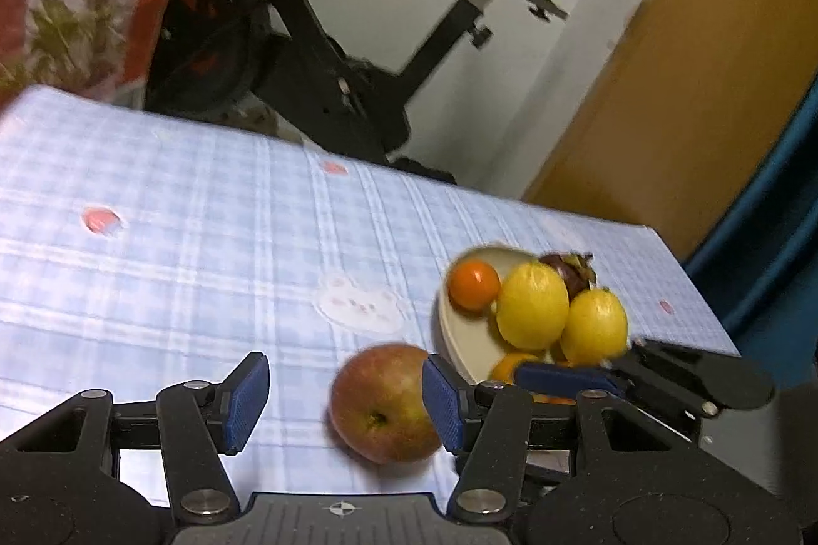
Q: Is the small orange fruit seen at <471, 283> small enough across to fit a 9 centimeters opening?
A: Yes
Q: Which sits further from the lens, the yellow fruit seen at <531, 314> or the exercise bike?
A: exercise bike
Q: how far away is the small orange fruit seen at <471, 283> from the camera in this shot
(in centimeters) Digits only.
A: 31.2
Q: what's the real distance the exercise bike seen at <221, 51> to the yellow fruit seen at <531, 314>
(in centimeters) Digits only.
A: 98.8
